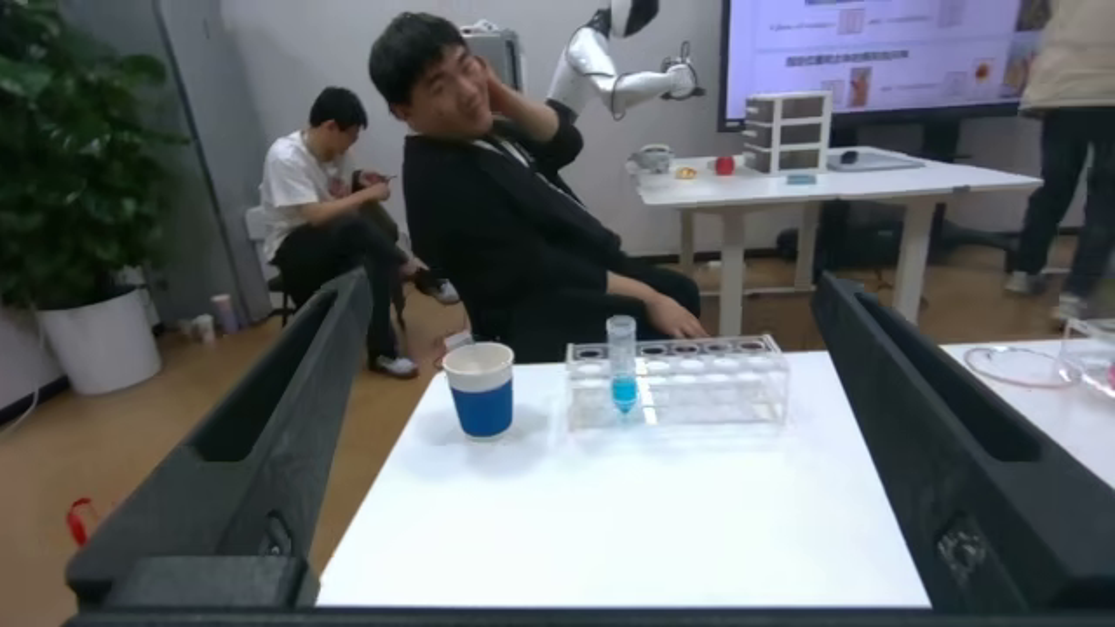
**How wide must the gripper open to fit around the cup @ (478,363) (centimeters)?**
6.3 cm.

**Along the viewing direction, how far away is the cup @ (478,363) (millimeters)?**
638 mm.

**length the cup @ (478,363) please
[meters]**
0.105 m.

